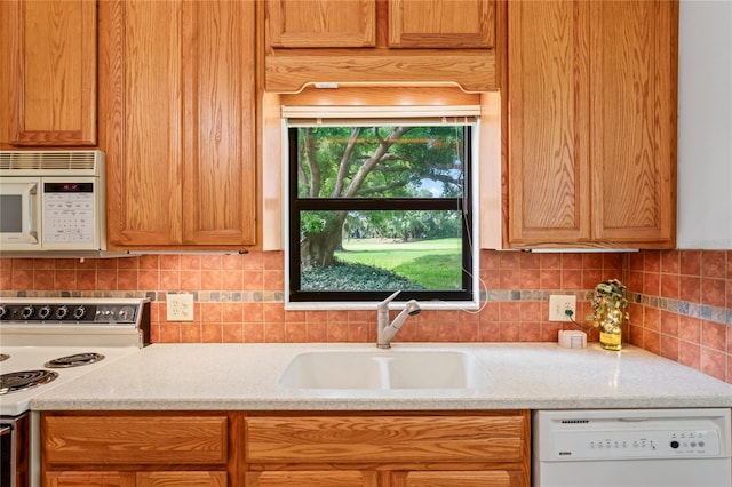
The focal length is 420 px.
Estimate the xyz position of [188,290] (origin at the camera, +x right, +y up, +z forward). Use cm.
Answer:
(-82, -22, 195)

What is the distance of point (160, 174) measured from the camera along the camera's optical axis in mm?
1623

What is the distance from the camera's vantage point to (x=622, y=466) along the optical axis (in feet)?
4.23

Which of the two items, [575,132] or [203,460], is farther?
[575,132]

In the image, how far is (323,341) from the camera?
196 cm

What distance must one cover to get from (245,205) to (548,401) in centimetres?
124

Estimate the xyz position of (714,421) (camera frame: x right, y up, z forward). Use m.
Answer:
(1.07, -0.55, 1.30)

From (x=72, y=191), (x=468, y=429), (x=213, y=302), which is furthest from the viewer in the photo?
(x=213, y=302)

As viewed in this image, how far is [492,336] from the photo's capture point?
196 centimetres

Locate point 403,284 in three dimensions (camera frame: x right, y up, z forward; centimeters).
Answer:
(19, -20, 210)

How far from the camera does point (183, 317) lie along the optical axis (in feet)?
6.36

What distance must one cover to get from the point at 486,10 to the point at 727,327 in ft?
4.55

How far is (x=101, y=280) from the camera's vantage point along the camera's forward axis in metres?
1.95

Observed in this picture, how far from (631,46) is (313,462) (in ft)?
6.10

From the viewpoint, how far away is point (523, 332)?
6.44 feet

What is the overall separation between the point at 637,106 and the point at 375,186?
3.68 feet

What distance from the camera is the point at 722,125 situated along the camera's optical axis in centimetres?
139

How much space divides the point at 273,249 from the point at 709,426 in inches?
64.3

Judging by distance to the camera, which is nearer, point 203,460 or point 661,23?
point 203,460

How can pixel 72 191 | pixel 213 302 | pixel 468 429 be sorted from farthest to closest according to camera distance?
1. pixel 213 302
2. pixel 72 191
3. pixel 468 429

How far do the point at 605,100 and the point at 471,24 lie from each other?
0.58 m

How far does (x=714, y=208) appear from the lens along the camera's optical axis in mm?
1425

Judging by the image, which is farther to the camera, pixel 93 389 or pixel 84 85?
pixel 84 85
